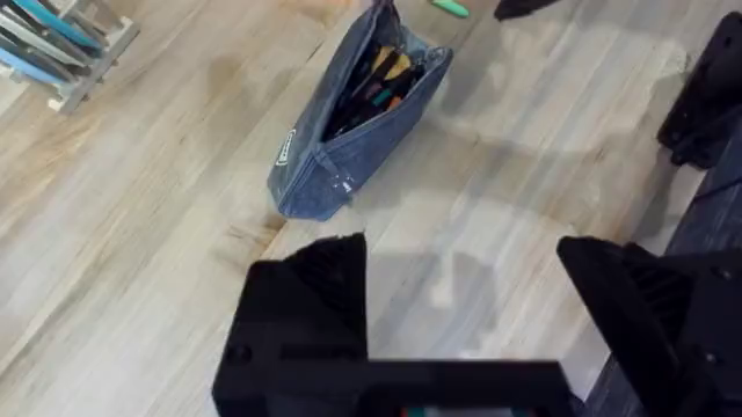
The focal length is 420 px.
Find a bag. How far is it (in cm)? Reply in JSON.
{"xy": [326, 166], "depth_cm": 36.7}
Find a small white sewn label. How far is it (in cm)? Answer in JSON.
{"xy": [282, 161], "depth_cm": 41.5}
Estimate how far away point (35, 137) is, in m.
0.450
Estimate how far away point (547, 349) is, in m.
0.438
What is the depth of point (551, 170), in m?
0.473
